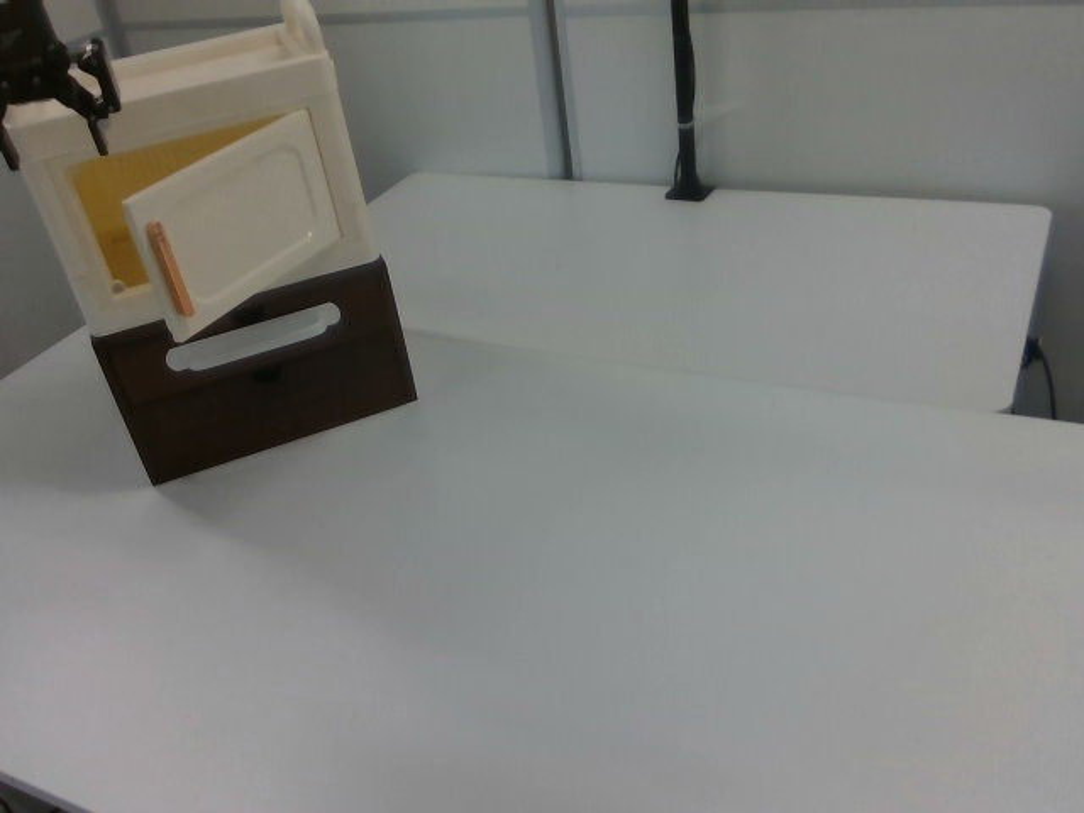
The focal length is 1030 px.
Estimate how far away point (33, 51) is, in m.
0.85
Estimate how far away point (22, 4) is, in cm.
82.2
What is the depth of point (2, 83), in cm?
87.1
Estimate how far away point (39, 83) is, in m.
0.88
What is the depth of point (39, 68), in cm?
87.9
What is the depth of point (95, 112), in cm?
92.3
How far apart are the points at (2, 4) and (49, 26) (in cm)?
4.1
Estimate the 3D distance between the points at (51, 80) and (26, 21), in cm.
6.4
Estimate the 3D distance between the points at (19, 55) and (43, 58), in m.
0.03
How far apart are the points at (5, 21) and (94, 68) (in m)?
0.08
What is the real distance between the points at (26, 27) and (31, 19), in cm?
0.8
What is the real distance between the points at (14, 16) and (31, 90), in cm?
8.5
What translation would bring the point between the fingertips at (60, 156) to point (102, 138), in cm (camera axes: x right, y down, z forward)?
4.3, -1.5, -0.9
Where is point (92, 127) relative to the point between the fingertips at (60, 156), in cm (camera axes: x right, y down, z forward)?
4.1, -2.0, -2.5
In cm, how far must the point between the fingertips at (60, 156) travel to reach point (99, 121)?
6.2
